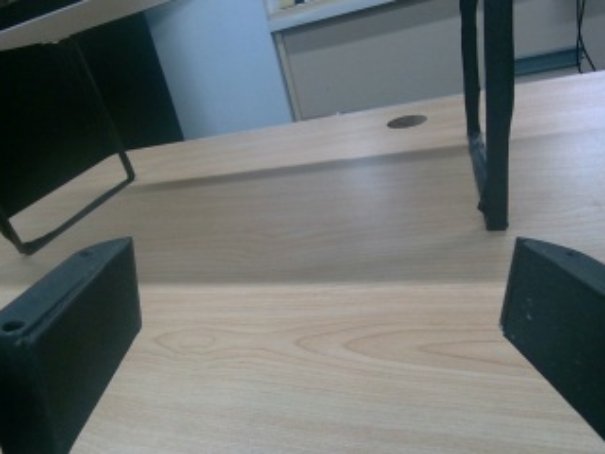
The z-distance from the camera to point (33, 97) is 103.6 centimetres.
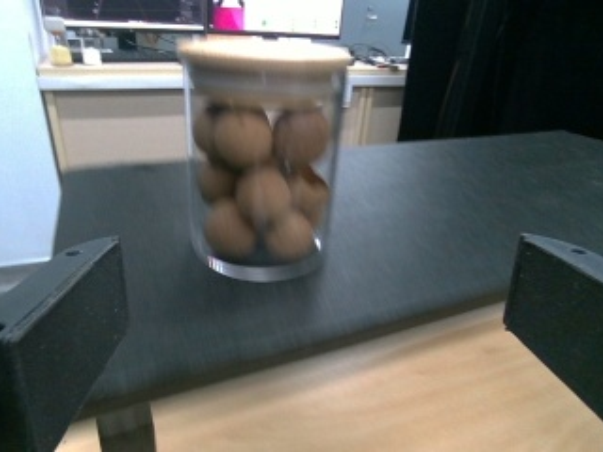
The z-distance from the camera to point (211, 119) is 16.7 centimetres.
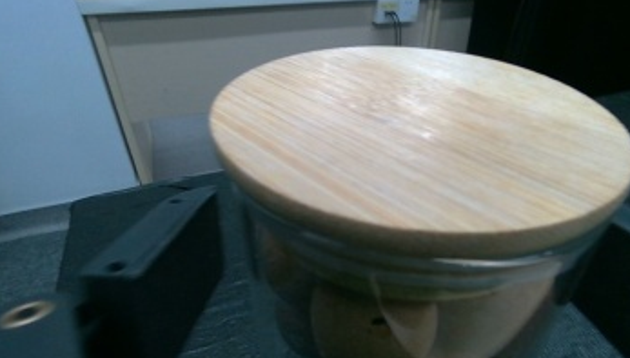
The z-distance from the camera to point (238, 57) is 142.0 centimetres.
